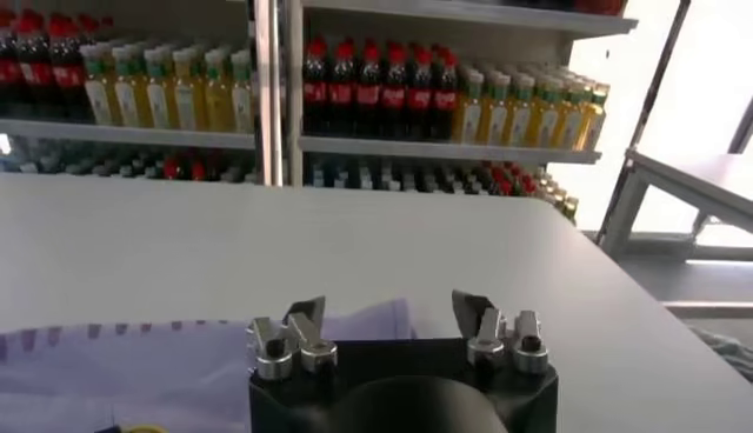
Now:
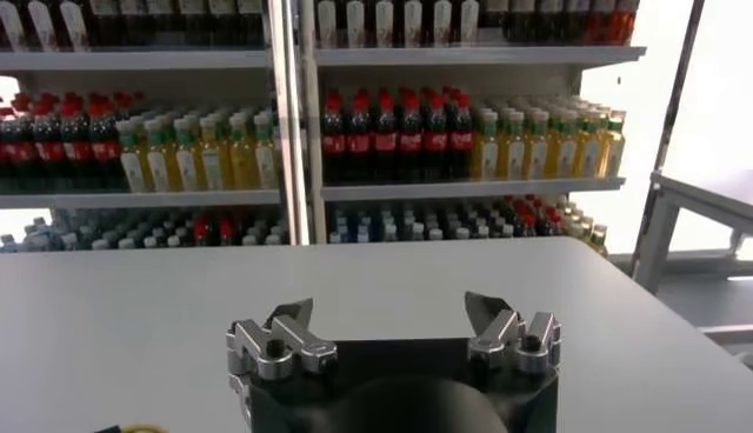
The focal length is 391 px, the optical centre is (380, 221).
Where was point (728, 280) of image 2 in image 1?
[686, 263]
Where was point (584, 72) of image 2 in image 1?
[574, 42]
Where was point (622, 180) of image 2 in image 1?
[599, 155]
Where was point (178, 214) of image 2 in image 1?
[148, 154]
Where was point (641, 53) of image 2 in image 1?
[633, 26]
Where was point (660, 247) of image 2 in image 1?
[626, 223]
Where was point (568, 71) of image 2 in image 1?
[560, 39]
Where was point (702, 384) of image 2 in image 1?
[638, 334]
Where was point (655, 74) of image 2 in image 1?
[645, 52]
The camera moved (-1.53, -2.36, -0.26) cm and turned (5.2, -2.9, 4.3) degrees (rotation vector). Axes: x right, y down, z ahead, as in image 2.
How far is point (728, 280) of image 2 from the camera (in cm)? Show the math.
In image 1: (686, 263)
Lens distortion: small
Without the rotation = (686, 263) rotated by (-5.2, 2.9, -4.3) degrees = (727, 277)
Shift in y = 277 - 280 = -3 px, too small to triangulate
Estimated depth ≈ 196.3 cm
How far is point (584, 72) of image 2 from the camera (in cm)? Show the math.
In image 1: (574, 42)
Lens distortion: small
Without the rotation = (574, 42) rotated by (-5.2, 2.9, -4.3) degrees = (579, 65)
Shift in y = 65 - 72 = -7 px, too small to triangulate
Estimated depth ≈ 134.8 cm
